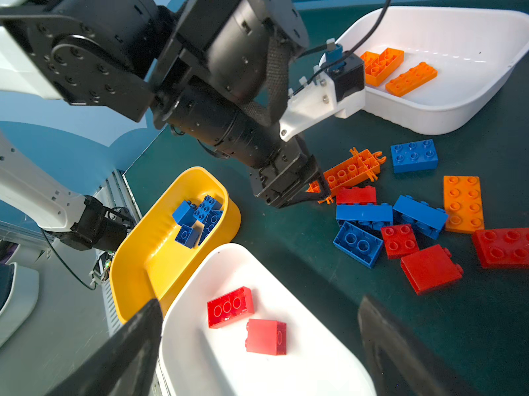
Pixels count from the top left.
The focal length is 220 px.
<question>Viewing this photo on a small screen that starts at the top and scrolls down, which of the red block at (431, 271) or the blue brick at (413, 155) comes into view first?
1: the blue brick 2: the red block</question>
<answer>1</answer>
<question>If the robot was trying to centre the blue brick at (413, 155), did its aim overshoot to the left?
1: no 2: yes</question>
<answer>2</answer>
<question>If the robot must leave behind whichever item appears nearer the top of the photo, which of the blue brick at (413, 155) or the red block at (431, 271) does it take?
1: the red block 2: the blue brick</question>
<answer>1</answer>
